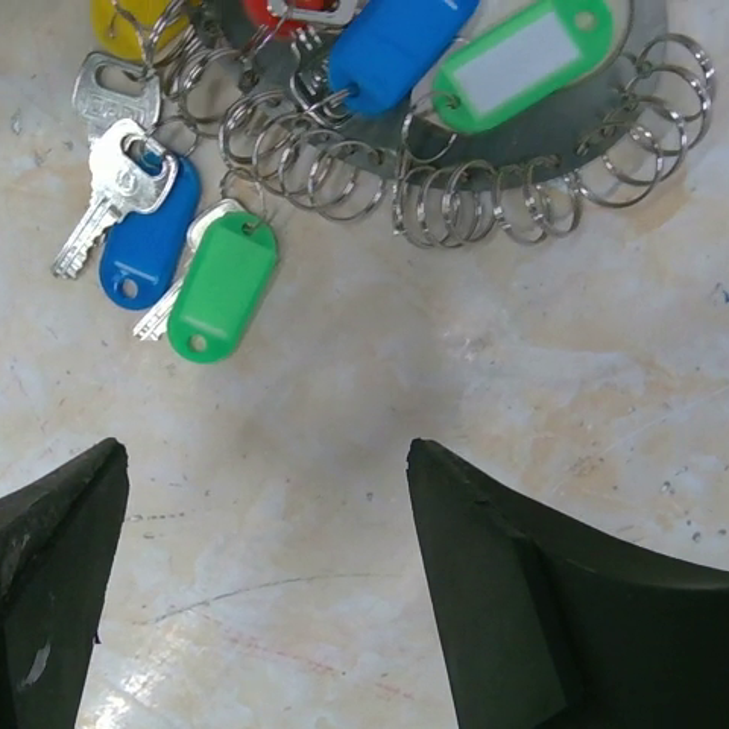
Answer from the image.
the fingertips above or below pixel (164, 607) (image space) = above
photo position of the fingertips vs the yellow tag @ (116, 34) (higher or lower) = lower
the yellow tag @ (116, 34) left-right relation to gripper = left
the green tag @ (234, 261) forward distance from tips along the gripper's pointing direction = 2in
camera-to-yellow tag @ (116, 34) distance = 6in
